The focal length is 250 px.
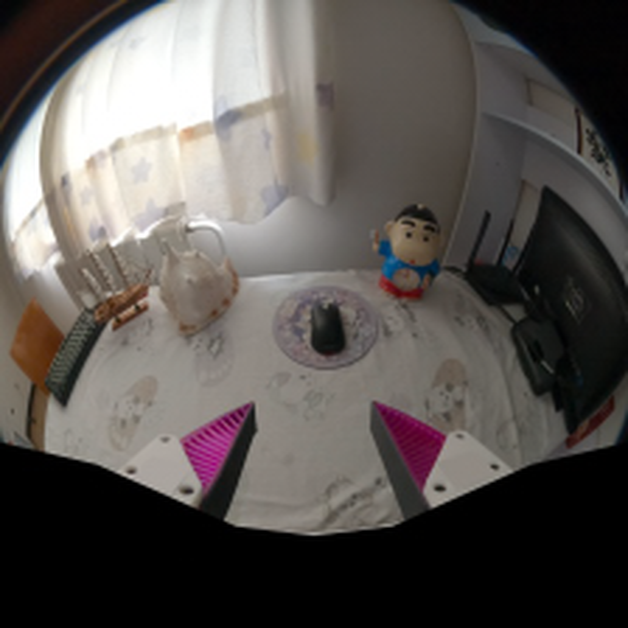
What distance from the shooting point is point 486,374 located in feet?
1.414

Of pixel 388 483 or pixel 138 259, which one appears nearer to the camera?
pixel 388 483

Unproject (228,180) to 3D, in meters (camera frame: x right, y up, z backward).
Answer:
(-0.225, 0.347, -0.548)

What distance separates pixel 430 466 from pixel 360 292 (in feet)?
1.740

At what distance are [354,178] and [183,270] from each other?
0.551m

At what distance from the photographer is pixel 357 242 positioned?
83.9cm

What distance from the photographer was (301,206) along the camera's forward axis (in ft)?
2.404

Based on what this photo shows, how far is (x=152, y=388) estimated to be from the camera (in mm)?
409

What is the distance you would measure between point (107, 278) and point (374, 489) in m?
0.705

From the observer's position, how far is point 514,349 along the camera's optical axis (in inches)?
18.37

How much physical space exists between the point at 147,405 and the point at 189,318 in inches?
8.39

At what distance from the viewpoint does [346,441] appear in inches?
14.38

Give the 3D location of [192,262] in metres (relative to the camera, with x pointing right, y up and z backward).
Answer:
(-0.262, 0.109, -0.473)

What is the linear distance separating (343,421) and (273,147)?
2.205 ft

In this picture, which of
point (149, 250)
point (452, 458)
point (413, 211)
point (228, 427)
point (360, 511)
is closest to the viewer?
point (452, 458)

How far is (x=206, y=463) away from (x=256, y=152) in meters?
0.612

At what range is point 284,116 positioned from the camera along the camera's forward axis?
497mm

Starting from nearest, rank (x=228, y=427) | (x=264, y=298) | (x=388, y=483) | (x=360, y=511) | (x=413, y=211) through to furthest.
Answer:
(x=228, y=427)
(x=360, y=511)
(x=388, y=483)
(x=413, y=211)
(x=264, y=298)

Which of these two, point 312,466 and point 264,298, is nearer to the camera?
point 312,466

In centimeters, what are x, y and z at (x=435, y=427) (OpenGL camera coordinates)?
(22.1, -20.8, -37.0)

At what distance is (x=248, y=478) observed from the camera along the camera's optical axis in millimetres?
317

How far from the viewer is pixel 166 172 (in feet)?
1.867

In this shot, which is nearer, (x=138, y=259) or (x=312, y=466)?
(x=312, y=466)
